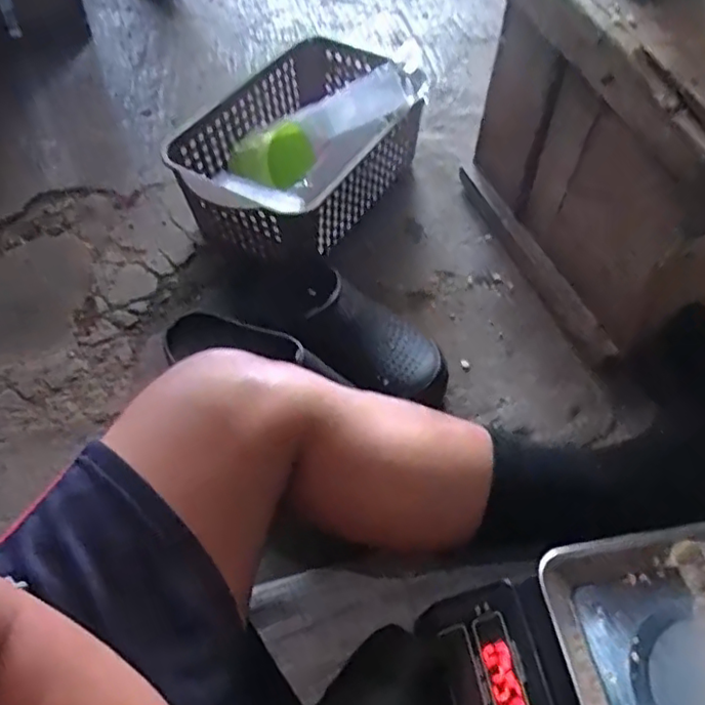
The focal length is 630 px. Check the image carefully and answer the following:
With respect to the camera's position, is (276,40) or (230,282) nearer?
(230,282)

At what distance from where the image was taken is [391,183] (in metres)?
0.859

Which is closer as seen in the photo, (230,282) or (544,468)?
(544,468)

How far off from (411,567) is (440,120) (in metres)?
0.711

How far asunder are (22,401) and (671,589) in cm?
66.6

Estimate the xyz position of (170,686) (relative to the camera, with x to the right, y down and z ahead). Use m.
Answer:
(-0.122, 0.224, 0.424)

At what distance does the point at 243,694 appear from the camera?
435 millimetres

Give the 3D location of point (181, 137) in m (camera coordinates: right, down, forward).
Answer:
(-0.212, -0.266, 0.782)

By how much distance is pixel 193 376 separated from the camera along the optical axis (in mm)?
499

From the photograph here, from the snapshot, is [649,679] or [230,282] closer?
[649,679]

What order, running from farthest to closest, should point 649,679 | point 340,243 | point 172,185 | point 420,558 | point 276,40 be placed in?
point 276,40
point 172,185
point 340,243
point 420,558
point 649,679

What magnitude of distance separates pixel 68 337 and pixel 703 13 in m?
0.741

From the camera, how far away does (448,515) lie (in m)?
0.534

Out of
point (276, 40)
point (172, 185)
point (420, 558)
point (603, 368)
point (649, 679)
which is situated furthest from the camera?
point (276, 40)

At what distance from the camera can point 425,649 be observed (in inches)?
19.28

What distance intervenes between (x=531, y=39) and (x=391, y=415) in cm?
41.8

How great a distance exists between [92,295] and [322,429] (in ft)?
1.509

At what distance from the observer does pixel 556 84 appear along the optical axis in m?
0.643

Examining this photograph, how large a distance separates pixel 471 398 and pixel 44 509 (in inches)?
16.82

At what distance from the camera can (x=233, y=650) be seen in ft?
1.419

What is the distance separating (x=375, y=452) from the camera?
1.690ft

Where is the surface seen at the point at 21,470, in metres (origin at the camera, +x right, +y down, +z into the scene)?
(-0.349, 0.125, 0.665)

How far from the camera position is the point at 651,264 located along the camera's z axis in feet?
1.923
